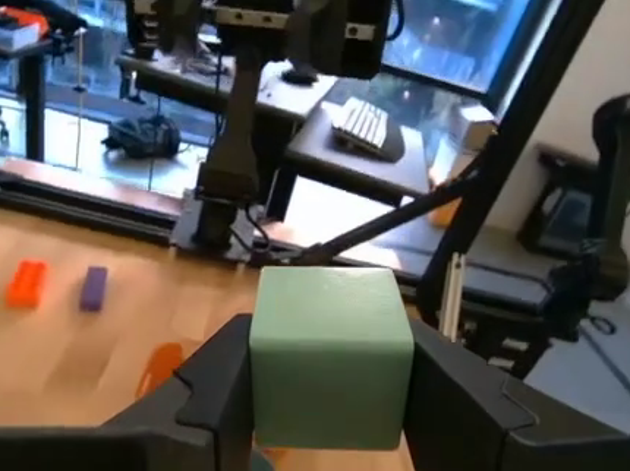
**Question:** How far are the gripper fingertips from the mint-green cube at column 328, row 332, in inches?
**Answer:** 0.8 in

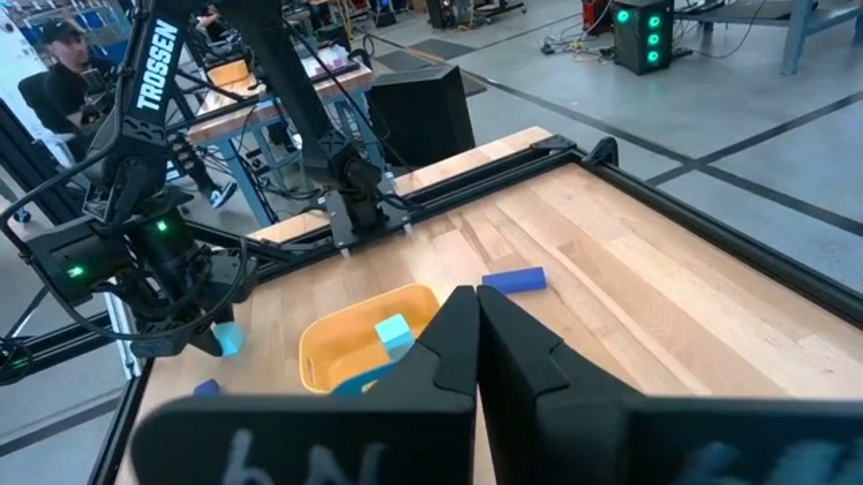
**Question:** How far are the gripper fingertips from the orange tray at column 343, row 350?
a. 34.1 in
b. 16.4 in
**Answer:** b

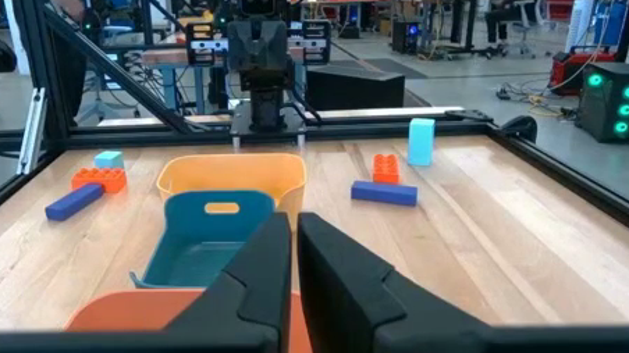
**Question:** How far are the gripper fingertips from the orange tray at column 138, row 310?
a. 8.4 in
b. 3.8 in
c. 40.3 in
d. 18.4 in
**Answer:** a

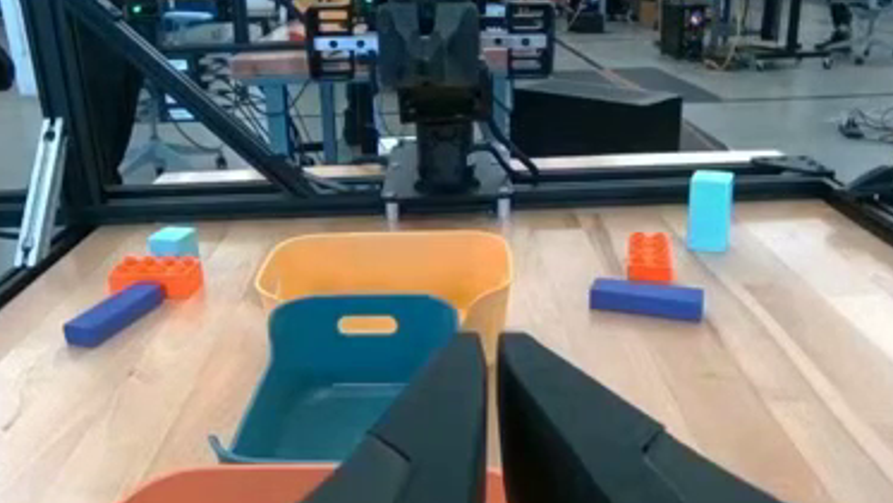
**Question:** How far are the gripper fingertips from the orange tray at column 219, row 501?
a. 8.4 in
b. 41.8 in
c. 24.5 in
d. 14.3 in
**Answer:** a

